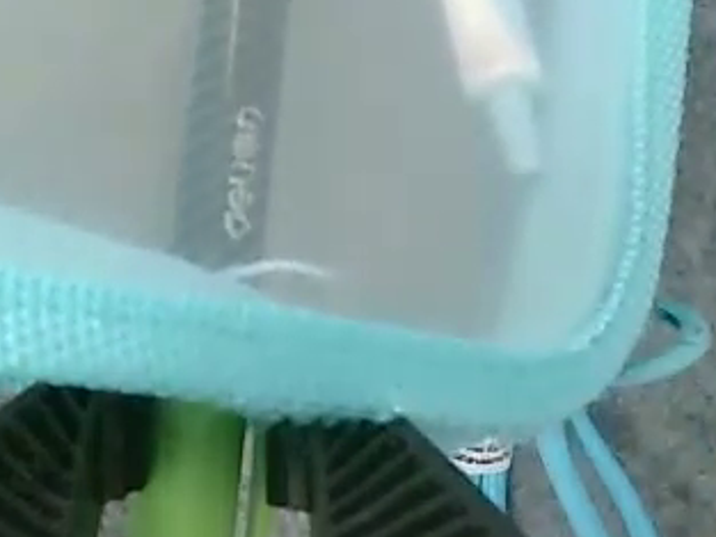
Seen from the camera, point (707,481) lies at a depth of 22.8 cm.
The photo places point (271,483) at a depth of 12.0 cm.
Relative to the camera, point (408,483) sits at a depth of 10.6 cm.
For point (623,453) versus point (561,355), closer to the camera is point (561,355).
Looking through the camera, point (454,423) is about 12.2 cm away.
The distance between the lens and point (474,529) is 10.0 cm.
